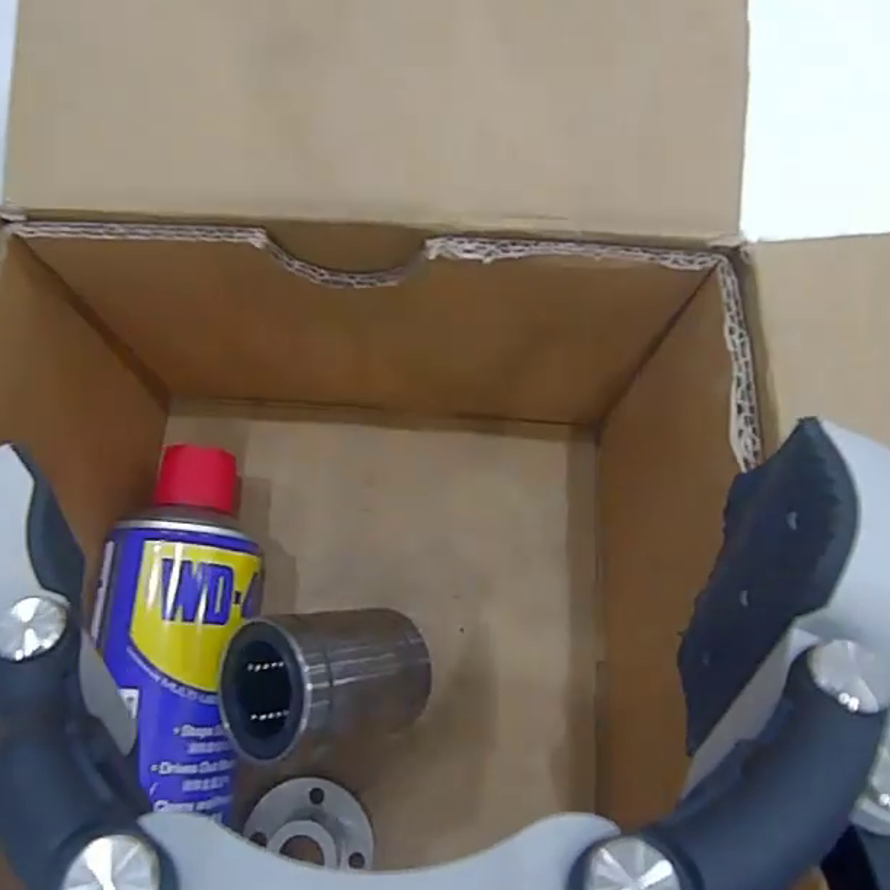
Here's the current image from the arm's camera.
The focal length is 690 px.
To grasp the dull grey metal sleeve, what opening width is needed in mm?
46 mm.
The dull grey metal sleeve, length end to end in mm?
84 mm.
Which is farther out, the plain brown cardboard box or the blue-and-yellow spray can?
The blue-and-yellow spray can.
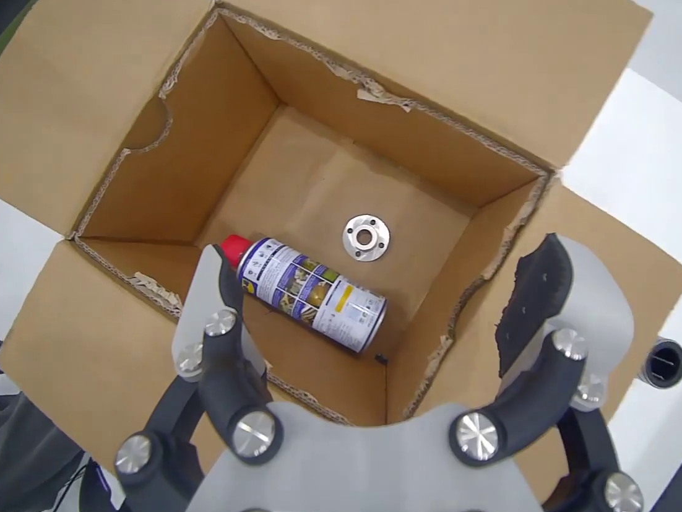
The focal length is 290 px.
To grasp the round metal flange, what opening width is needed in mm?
58 mm.
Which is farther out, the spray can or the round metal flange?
The round metal flange.
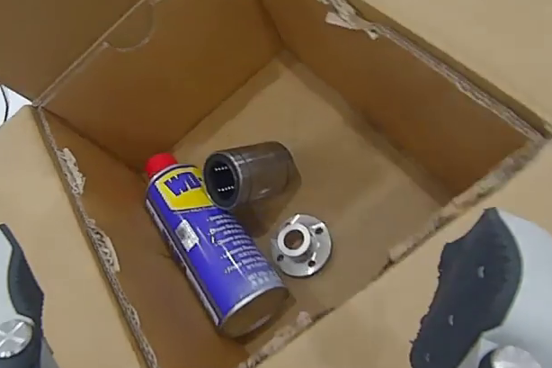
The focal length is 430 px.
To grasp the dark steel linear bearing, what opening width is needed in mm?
48 mm.
